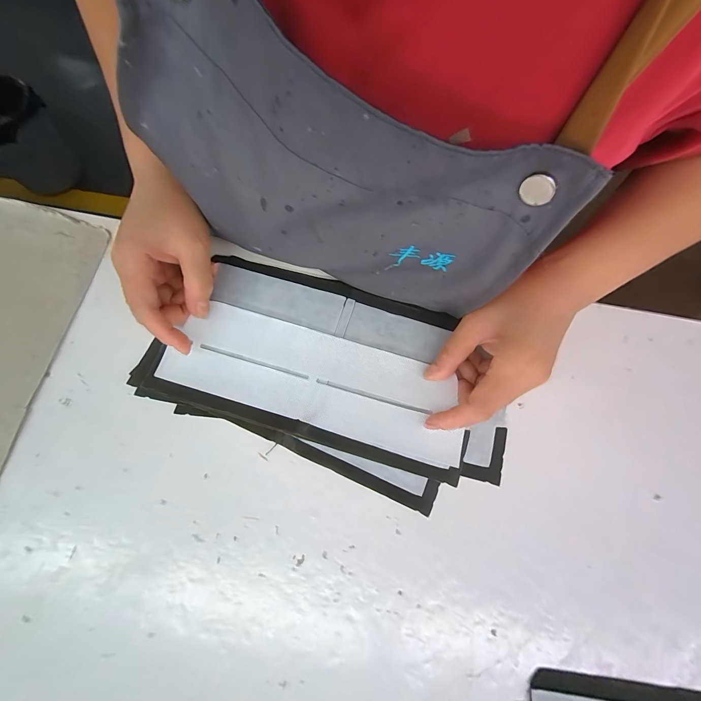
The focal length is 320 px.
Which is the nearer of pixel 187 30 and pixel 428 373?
pixel 187 30

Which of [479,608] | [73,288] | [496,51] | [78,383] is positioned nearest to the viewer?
[496,51]

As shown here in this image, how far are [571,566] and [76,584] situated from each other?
1.080ft

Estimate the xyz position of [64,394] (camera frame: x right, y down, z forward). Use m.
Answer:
(-0.217, 0.034, 0.239)

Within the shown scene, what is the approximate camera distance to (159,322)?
216mm

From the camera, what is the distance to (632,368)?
0.848 feet

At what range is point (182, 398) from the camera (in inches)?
9.31

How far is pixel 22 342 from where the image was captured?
0.817 feet

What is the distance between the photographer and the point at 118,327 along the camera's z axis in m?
0.258

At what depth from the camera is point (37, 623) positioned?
196mm

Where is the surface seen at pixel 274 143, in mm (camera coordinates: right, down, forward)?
(-33, -90, 137)

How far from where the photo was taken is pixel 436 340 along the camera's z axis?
25.6 centimetres

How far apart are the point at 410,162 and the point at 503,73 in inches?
1.95

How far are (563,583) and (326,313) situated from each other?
0.834ft

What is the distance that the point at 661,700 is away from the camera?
7.60 inches

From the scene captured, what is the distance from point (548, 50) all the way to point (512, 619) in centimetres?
30.1

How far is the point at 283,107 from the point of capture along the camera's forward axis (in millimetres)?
119

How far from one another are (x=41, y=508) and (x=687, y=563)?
0.448 metres

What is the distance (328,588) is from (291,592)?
2.4 cm

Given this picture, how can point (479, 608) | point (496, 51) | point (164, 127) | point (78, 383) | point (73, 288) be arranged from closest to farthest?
point (496, 51)
point (164, 127)
point (479, 608)
point (78, 383)
point (73, 288)

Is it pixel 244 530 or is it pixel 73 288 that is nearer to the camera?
pixel 244 530

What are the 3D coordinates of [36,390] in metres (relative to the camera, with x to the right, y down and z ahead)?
(-0.238, 0.031, 0.239)

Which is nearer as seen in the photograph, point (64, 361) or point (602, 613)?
point (602, 613)
